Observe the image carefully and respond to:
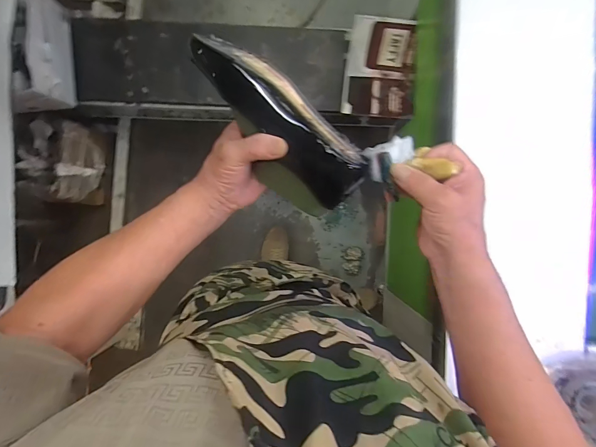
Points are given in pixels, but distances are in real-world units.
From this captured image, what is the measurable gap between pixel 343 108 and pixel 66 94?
0.845 m

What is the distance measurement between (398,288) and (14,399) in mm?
1206

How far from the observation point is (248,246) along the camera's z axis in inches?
56.59

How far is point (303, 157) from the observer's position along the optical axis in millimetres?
391

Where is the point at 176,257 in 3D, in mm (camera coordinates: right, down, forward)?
(-138, 39, 402)

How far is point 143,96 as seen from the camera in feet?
3.738

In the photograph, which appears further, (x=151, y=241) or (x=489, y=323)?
(x=151, y=241)

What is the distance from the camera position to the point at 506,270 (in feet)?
2.415

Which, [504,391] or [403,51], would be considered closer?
[504,391]

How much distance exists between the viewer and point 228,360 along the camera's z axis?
0.723ft

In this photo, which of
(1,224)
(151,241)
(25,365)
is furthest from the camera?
(1,224)

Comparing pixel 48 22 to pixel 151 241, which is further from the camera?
pixel 48 22

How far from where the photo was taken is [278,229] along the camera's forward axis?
146.0cm

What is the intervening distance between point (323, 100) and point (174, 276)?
81.8cm

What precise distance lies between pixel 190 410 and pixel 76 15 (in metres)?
1.373

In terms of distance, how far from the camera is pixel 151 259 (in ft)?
1.239

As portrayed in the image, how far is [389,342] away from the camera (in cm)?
32.9

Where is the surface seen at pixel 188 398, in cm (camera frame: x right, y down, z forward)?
(-6.2, 10.0, 20.2)

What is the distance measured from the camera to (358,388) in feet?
0.813

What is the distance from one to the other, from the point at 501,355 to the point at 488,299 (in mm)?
52

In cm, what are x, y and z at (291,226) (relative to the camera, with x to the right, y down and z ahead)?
(-2.7, 1.2, 146.9)

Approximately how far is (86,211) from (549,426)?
1.633 m

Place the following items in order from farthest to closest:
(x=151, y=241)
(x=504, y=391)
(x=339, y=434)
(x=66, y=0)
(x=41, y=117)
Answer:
(x=66, y=0) → (x=41, y=117) → (x=151, y=241) → (x=504, y=391) → (x=339, y=434)
